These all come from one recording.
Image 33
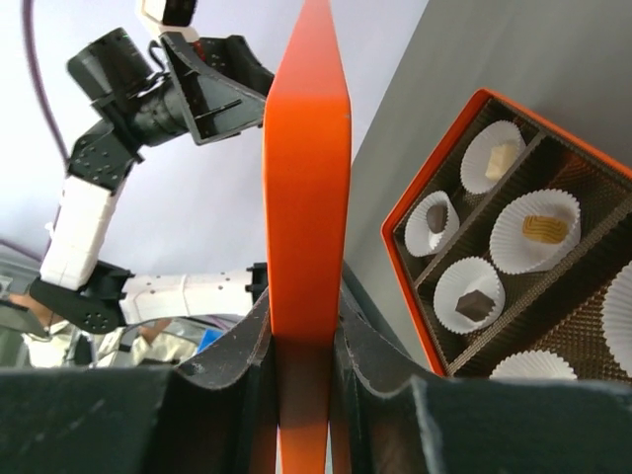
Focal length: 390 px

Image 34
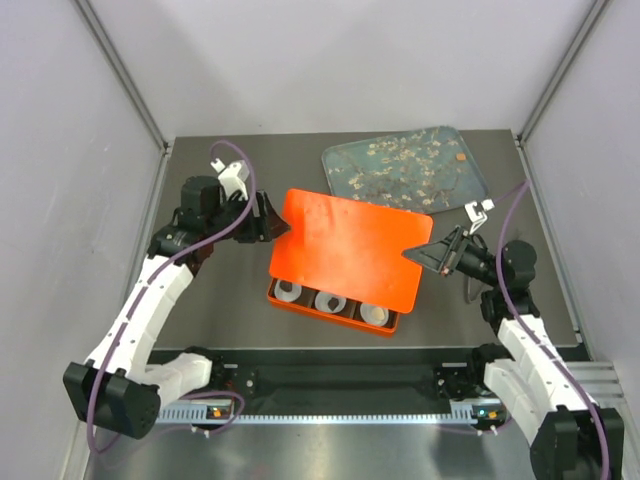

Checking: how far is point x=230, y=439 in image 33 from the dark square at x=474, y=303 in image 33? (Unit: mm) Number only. 331
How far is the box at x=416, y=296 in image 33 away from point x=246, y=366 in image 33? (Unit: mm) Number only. 346
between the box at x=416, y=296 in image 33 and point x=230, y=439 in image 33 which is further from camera box at x=416, y=296 in image 33
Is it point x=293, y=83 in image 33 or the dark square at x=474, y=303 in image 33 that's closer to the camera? point x=293, y=83 in image 33
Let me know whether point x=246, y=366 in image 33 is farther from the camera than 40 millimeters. yep
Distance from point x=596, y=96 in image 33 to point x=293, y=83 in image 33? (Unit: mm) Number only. 372
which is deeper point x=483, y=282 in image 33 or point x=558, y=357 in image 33 point x=483, y=282 in image 33
